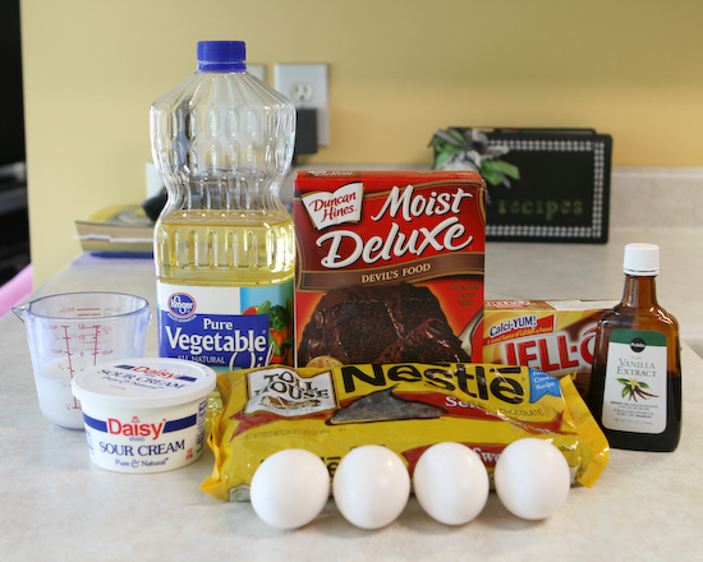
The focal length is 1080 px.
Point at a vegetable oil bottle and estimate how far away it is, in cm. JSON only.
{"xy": [224, 215], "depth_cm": 86.9}
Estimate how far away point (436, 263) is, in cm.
75.8
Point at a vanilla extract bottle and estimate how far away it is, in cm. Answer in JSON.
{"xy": [637, 364], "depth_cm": 71.4}
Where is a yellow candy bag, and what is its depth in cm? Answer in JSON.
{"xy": [396, 417], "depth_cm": 69.8}
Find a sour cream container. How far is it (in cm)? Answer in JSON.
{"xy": [145, 413], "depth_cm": 67.8}
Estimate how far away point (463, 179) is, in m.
0.749
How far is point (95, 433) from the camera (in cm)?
69.3
